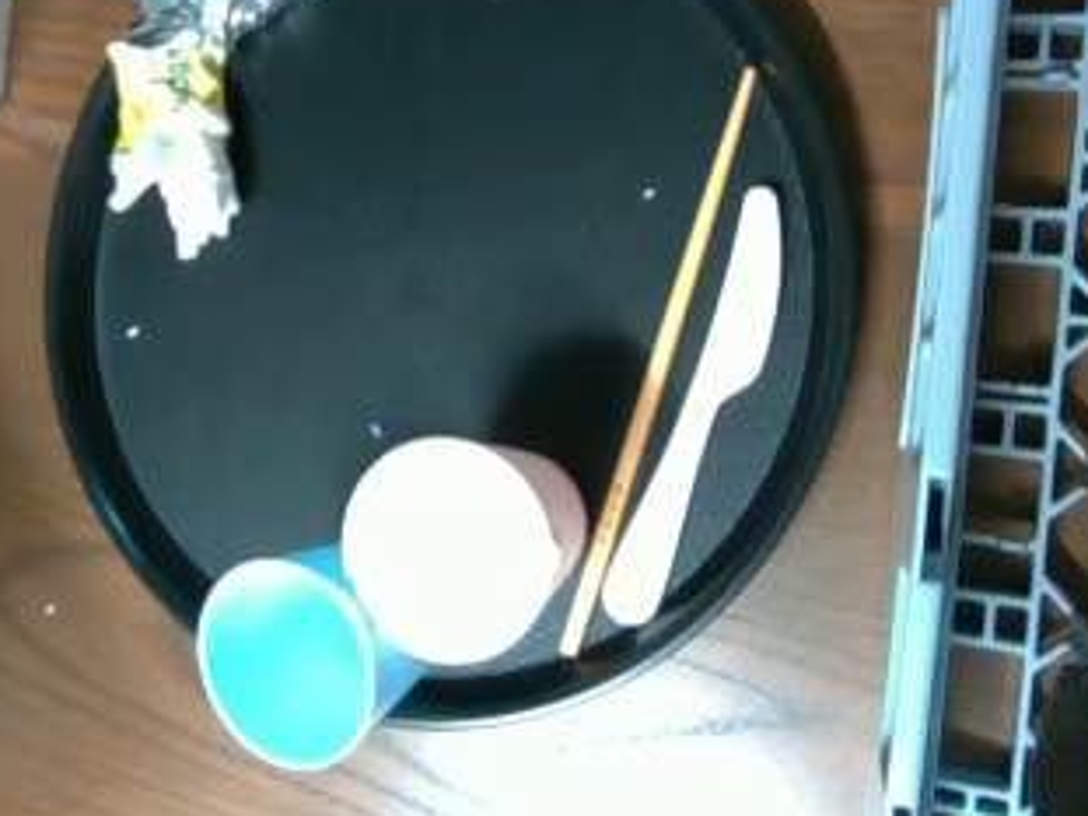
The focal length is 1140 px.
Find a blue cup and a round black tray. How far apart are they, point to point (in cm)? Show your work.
Blue cup: pixel (309, 677), depth ≈ 42.5 cm
Round black tray: pixel (481, 96), depth ≈ 47.6 cm
Offset in the image plane ≈ 23.8 cm
Depth offset = 47.6 - 42.5 = 5.1 cm
Total distance = √(offset in the image plane² + depth offset²) = √(23.8² + 5.1²) = 24.3 cm
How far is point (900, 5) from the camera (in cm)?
42.1
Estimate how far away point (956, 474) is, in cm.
35.5
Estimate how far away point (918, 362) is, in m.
0.381
